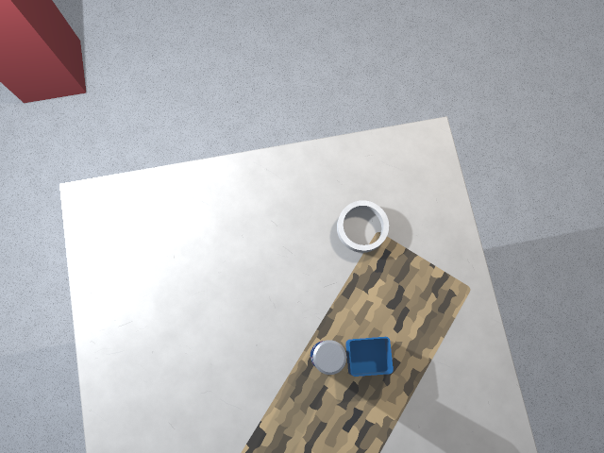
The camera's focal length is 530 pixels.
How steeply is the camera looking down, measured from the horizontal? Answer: 77 degrees.
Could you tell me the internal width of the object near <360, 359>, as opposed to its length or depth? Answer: 5.8 cm.
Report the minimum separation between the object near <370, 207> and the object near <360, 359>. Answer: 15.8 cm.
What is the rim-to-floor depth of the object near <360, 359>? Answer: 3.9 cm.
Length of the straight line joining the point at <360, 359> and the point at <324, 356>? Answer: 15.1 cm.
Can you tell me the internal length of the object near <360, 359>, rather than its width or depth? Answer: 6.9 cm.
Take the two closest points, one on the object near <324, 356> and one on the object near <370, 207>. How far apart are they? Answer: 17.4 cm.
